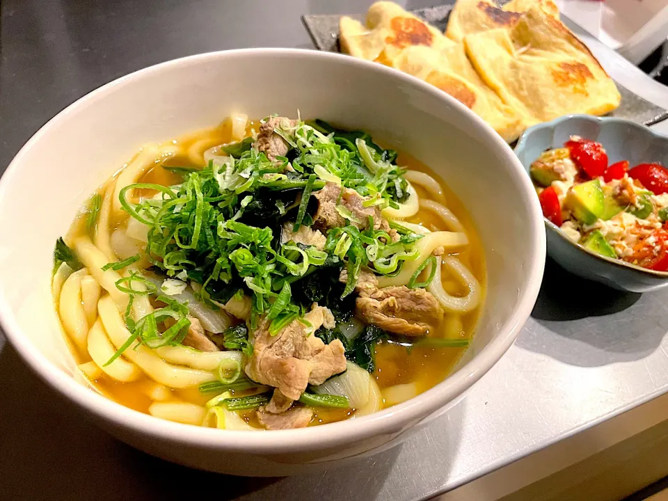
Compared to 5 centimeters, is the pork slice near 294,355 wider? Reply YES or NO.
NO
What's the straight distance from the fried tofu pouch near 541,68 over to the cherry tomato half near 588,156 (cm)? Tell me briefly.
Roughly 9.0 centimeters.
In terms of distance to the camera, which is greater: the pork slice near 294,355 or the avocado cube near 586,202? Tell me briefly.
The avocado cube is farther.
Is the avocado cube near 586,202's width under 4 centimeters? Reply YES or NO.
YES
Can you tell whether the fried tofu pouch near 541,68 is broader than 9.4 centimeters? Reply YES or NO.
NO
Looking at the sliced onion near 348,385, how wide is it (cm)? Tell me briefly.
1.7 centimeters, roughly.
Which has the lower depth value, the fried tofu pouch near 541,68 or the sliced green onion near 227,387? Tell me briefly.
The sliced green onion is closer.
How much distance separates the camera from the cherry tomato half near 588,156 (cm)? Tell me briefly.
I'd say 37.5 centimeters.
